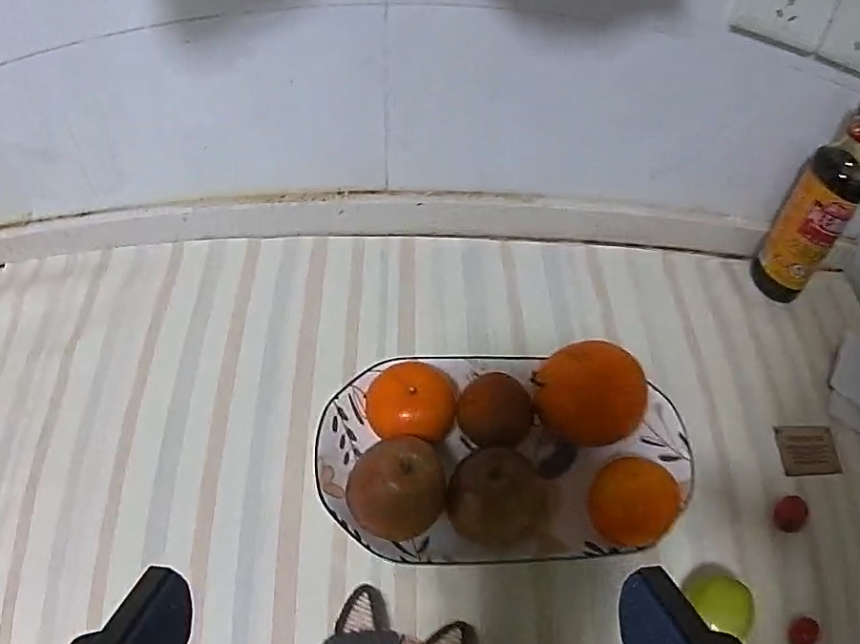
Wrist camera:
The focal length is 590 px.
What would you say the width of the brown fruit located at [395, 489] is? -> 0.062 m
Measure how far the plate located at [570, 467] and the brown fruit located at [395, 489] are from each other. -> 0.146 m
